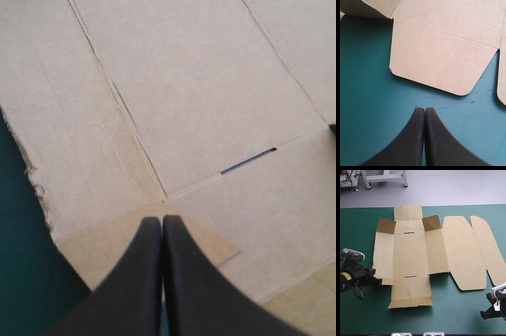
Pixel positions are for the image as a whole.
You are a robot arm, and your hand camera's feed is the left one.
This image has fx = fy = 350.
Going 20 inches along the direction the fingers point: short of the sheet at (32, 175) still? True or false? false
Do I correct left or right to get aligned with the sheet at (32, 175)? left
